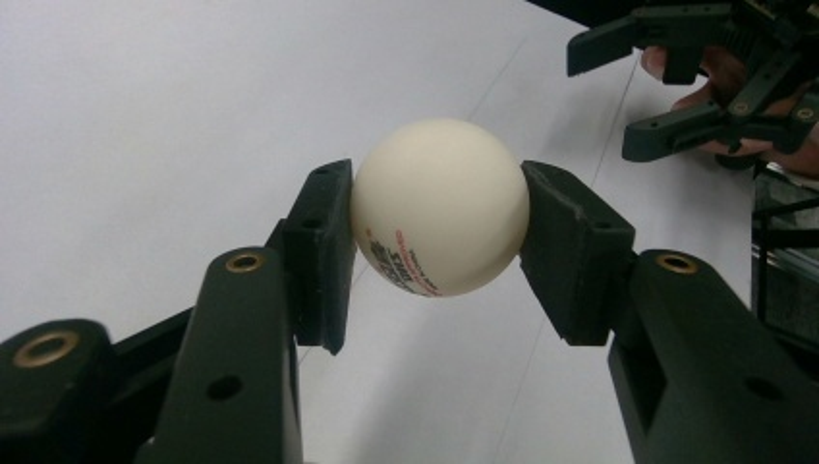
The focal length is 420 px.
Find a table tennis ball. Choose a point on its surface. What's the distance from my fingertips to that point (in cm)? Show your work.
Where the fingertips would meet: at (427, 213), depth ≈ 10.8 cm
Table tennis ball: at (439, 202), depth ≈ 7.3 cm
Ahead = object depth − fingertip depth = 7.3 − 10.8 = -3.5 cm
Right of the fingertips ≈ 0.1 cm
Down from the fingertips ≈ -0.1 cm
Distance = √(ahead² + right² + down²) = √((-3.5)² + 0.1² + (-0.1)²) = 3.5 cm
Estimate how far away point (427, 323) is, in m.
0.202
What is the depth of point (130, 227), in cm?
20.1
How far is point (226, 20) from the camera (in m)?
0.302
